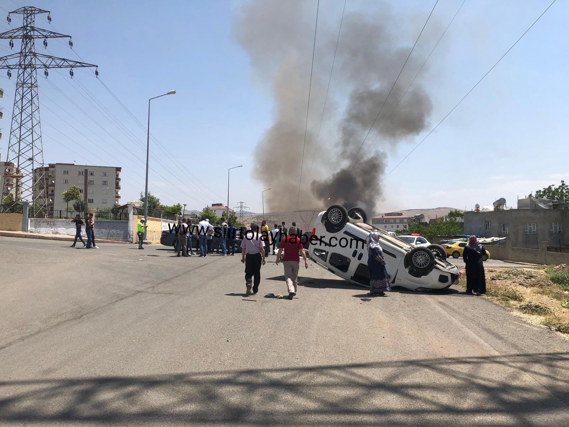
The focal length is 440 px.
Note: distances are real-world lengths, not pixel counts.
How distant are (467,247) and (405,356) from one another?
694 cm

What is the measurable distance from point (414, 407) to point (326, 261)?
787 cm

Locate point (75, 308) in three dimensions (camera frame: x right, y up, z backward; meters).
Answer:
(-3.48, -1.58, -7.27)

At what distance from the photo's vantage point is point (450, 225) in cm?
6969

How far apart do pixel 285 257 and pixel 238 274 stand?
3.66 meters

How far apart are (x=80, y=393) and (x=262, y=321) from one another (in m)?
3.21

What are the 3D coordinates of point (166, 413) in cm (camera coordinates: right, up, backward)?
(-86, -146, -319)

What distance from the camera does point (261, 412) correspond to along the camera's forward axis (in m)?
3.21

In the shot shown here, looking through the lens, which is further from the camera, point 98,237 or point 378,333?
point 98,237

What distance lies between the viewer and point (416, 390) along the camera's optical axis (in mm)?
3740

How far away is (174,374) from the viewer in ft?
13.2

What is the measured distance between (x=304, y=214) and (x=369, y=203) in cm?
827

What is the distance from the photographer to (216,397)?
3.48 meters

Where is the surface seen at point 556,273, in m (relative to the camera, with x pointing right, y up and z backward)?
(8.69, -1.92, -13.95)

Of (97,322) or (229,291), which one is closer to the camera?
(97,322)

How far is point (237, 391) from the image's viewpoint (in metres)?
3.61

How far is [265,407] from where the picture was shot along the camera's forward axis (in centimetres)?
330

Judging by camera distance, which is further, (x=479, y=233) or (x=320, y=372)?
(x=479, y=233)

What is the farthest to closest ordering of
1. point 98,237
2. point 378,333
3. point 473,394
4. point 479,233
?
1. point 479,233
2. point 98,237
3. point 378,333
4. point 473,394

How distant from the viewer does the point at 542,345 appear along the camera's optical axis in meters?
5.59

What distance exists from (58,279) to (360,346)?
21.8 feet

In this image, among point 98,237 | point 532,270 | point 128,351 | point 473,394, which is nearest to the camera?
point 473,394

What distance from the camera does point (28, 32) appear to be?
34219mm
